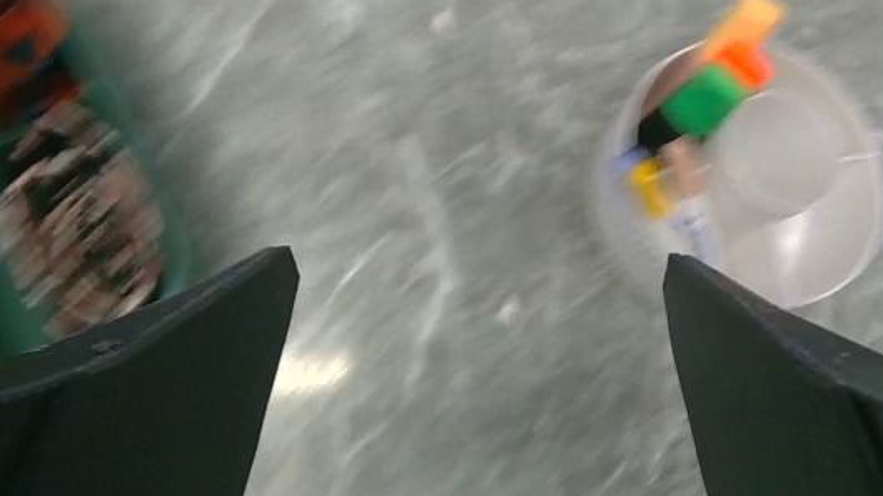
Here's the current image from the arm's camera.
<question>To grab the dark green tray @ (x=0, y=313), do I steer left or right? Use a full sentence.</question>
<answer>To reach the dark green tray @ (x=0, y=313), the hand has to go left.</answer>
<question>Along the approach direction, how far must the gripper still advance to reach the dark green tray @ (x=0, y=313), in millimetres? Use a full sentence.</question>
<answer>Projected onto the approach axis, the distance from the fingertips to the dark green tray @ (x=0, y=313) comes to 59 millimetres.</answer>
